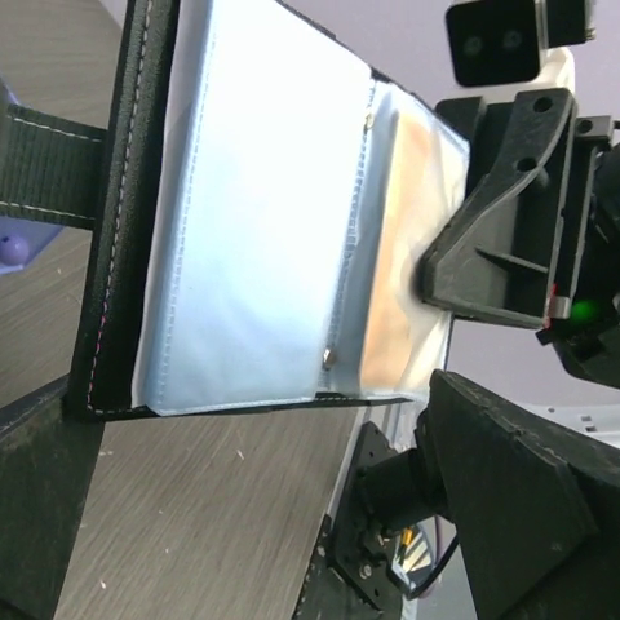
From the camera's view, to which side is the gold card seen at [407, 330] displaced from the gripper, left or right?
right

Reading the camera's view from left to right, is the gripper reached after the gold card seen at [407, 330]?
no

